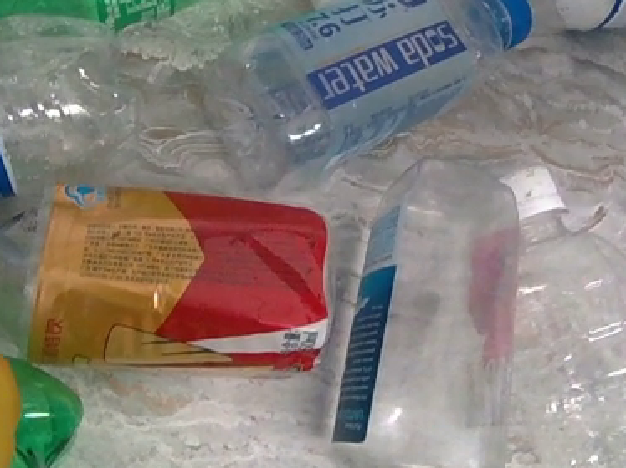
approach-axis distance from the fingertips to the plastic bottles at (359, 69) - 172 mm
